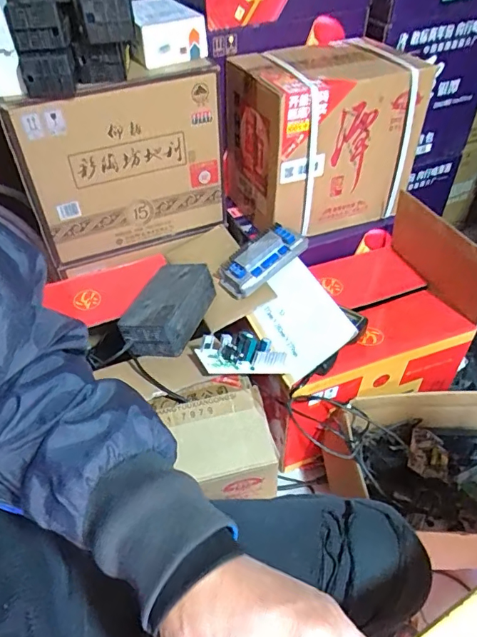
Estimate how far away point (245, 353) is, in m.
0.76
